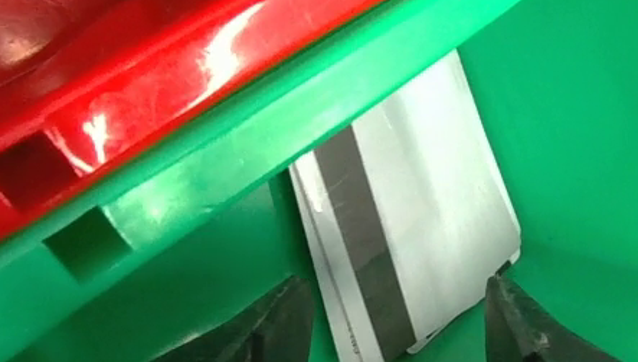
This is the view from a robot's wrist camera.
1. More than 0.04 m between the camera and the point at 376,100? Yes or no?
yes
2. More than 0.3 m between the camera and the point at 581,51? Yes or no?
no
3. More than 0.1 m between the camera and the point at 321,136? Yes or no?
no
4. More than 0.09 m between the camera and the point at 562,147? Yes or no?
yes
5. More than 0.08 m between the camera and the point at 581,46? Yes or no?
yes
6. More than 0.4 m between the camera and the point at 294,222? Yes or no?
no
